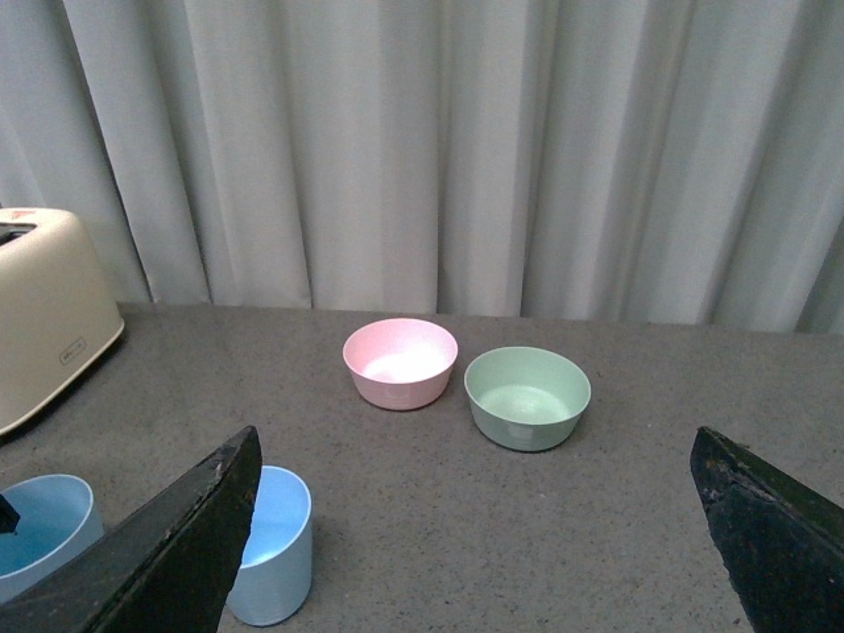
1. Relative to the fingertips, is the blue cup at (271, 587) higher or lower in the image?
lower
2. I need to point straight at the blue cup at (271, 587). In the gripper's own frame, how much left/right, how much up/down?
left by 10.1 centimetres, down by 23.0 centimetres
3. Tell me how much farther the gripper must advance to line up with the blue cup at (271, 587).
~11.9 centimetres
